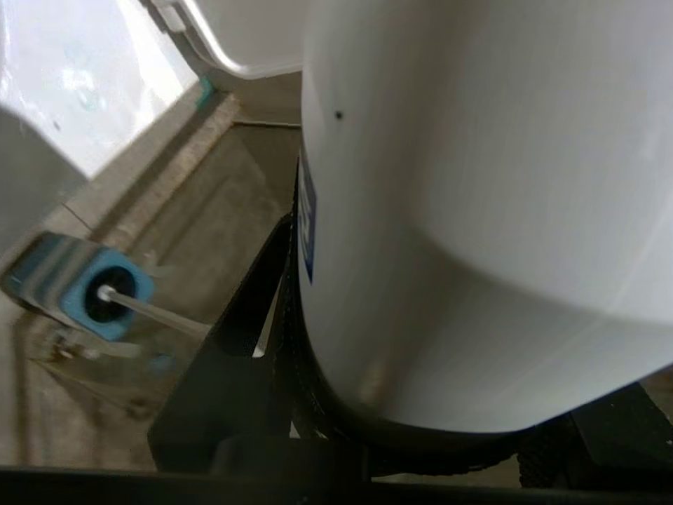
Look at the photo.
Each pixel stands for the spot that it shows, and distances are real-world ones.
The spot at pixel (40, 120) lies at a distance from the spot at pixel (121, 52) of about 0.075 m.
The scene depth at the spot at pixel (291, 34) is 0.316 m.
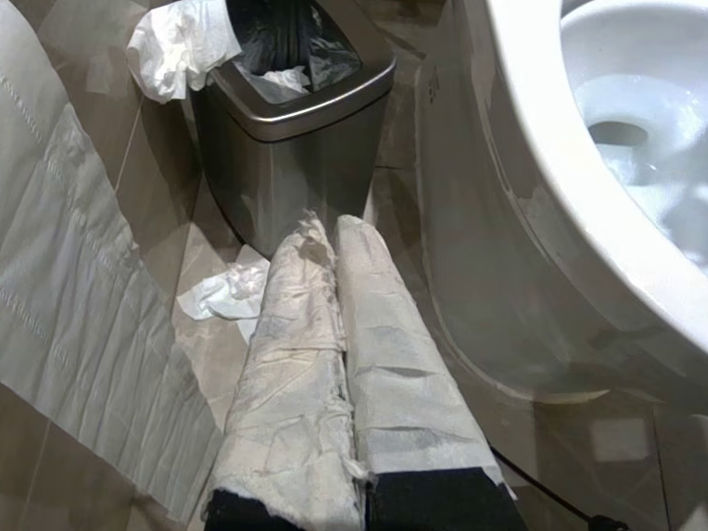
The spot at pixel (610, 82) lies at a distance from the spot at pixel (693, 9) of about 0.087 m.
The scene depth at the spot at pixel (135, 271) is 0.296 m.
